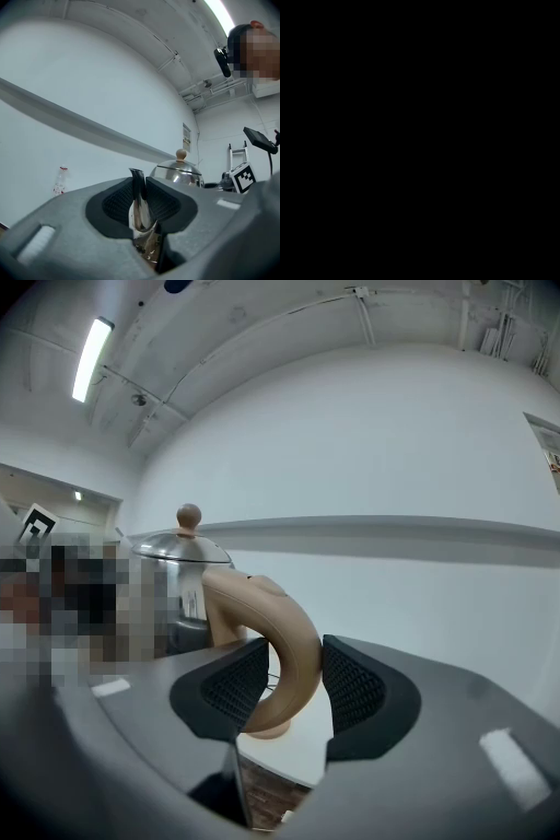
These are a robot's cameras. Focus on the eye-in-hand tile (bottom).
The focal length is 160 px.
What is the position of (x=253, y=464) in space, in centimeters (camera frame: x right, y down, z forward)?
(-15.7, -52.8, 84.1)

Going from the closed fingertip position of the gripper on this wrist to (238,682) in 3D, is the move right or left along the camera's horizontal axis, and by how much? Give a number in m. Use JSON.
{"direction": "left", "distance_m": 0.030}

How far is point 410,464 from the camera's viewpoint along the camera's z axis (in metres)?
0.45

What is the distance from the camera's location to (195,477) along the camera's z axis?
1.15 meters

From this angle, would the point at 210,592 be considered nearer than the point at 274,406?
Yes

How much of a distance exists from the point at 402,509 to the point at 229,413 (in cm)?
146.9

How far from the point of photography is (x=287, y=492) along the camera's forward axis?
0.71 m

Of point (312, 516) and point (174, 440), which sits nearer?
point (312, 516)

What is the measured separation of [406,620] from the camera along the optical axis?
549mm

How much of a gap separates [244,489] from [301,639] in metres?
0.89

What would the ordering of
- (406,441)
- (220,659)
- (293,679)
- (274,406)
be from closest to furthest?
(220,659)
(293,679)
(406,441)
(274,406)

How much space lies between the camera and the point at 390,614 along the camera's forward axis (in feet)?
1.92

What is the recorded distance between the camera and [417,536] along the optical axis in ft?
1.81

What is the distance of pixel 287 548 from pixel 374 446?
63.0 cm

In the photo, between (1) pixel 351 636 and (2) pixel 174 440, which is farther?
(2) pixel 174 440

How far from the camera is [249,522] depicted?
2.833 ft

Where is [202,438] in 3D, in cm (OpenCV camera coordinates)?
(-70.5, -106.2, 121.2)

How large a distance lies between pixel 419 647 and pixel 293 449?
1.08 m

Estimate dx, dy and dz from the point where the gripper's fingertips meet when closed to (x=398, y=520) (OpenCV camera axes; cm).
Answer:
(44.1, -20.4, 41.6)

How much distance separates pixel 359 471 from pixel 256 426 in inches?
29.70

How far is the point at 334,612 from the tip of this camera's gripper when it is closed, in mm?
680

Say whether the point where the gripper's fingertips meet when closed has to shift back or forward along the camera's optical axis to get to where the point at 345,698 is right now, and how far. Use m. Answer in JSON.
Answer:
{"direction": "back", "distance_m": 0.035}

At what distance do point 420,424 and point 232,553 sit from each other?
1.21m

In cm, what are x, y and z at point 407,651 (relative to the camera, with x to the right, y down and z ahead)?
(52.9, 39.6, 52.9)

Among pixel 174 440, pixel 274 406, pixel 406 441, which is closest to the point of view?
pixel 406 441

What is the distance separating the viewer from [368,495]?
1.740ft

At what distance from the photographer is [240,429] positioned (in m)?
0.96
